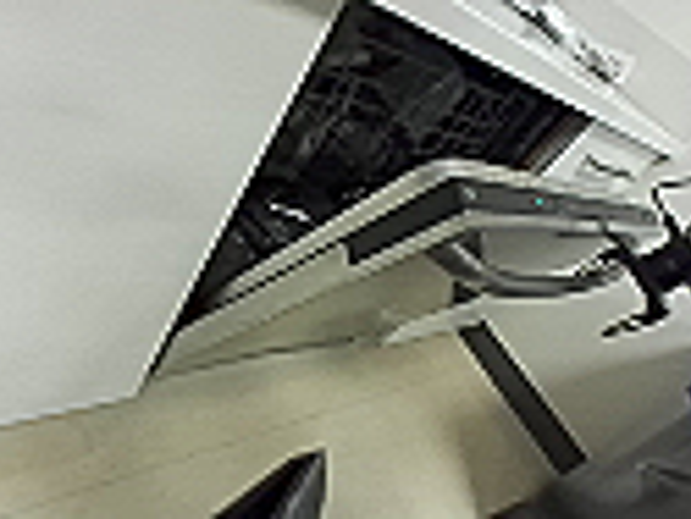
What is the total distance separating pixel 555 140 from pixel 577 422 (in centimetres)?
85.7

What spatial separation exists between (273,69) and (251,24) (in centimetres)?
5.0

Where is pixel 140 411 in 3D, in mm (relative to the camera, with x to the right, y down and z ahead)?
(-389, 292, 1004)

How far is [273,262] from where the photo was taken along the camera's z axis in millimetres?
722

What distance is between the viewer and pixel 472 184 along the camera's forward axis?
476 millimetres

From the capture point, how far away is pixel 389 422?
1.31 metres

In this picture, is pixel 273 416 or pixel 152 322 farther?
pixel 273 416

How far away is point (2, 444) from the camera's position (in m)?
0.86

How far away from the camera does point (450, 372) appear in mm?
1587

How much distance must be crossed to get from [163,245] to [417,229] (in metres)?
0.33

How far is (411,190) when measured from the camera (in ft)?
1.65

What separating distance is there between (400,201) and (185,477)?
734mm

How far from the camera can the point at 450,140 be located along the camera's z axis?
0.85m

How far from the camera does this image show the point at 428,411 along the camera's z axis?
1.41 meters

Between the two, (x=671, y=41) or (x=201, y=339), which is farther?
(x=671, y=41)

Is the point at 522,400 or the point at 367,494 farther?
the point at 522,400

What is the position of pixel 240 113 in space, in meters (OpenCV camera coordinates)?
(-0.107, -0.151, 0.530)

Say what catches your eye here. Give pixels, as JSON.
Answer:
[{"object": "steel bar handle", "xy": [522, 284]}]
